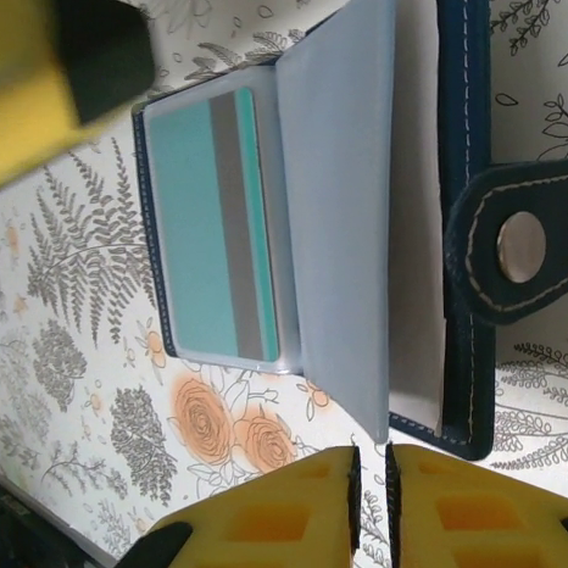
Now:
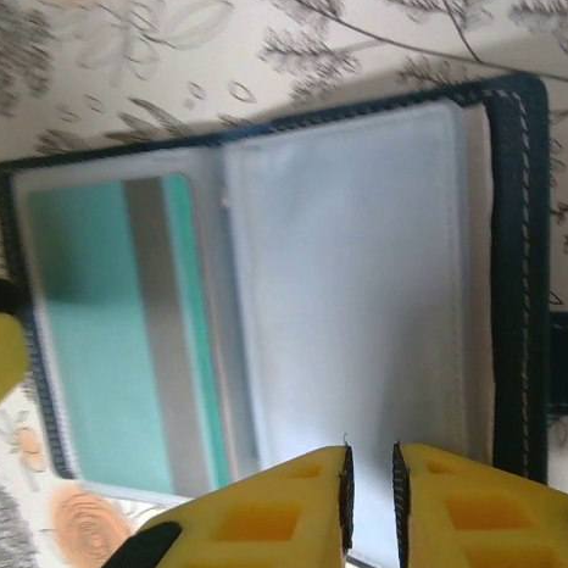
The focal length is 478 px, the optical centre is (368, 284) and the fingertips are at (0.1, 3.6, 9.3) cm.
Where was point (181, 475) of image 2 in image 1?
[244, 344]
